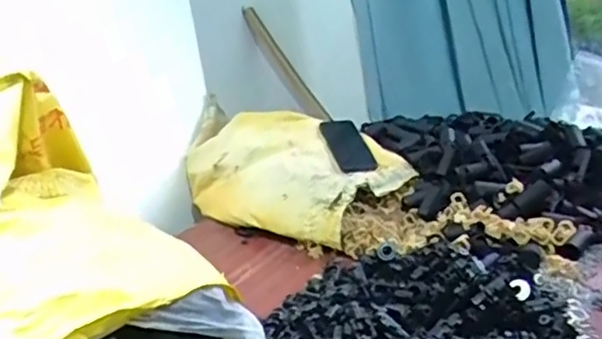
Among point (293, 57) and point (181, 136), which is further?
point (293, 57)

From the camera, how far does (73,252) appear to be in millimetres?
737

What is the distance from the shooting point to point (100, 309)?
0.643 metres

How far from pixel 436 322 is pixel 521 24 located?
1156mm

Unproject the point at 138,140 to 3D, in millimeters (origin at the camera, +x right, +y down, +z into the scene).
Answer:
(-427, -76, 1590)

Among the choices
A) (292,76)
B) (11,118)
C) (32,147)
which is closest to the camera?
(11,118)

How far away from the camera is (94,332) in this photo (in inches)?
24.87

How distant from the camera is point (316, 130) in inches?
51.05

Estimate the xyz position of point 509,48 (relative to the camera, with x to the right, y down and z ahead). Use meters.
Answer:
(0.580, -0.337, 1.691)

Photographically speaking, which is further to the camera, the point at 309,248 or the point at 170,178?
the point at 170,178

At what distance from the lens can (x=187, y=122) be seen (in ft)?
5.054

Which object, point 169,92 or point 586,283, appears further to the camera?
point 169,92

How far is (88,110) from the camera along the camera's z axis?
5.180ft

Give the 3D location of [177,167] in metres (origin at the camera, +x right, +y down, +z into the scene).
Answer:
(-0.324, -0.005, 1.596)

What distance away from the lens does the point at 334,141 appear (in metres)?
1.350

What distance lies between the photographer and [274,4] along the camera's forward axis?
211.8 centimetres

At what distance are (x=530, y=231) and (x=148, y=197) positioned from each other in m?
1.041

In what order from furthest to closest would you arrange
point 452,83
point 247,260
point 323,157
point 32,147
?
point 452,83
point 323,157
point 247,260
point 32,147

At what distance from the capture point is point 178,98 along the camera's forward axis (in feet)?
4.980

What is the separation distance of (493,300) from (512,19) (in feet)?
3.671

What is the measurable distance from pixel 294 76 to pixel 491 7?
695 millimetres

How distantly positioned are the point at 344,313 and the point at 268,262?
342mm

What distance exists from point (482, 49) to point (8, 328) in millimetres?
1471
